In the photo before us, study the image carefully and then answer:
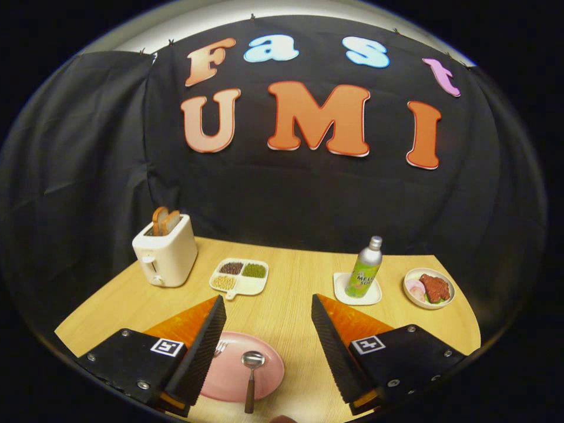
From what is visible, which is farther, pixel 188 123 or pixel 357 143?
pixel 188 123

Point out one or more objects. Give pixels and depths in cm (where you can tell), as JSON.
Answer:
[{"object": "cream toaster", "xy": [165, 254], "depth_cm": 38.6}, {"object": "pink plate", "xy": [264, 376]}, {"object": "round bowl", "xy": [429, 288]}, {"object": "white divided tray", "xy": [240, 277], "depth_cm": 49.4}, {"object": "small white square coaster", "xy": [371, 296], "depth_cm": 42.3}, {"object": "fork", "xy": [220, 348]}]

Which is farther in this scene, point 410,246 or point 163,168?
point 163,168

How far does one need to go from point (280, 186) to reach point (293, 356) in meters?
0.608

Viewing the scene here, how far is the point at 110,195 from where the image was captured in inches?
24.09

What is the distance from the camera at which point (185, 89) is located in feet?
1.960

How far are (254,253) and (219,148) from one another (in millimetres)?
479

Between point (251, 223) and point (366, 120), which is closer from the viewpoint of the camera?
point (366, 120)

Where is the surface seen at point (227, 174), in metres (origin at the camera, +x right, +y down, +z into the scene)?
(-0.212, -0.168, 0.728)

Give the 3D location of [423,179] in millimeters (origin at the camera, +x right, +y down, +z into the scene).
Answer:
(543, -145, 579)

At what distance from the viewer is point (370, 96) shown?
50.7 cm

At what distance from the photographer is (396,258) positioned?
0.602 metres

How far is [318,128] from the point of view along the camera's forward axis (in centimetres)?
59.4

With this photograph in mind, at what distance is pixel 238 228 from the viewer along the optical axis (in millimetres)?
809

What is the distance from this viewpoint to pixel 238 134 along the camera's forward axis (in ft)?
2.152

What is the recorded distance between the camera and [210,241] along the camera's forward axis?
0.717 metres

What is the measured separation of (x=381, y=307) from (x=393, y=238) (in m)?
0.397

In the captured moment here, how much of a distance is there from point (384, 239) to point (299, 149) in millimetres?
520
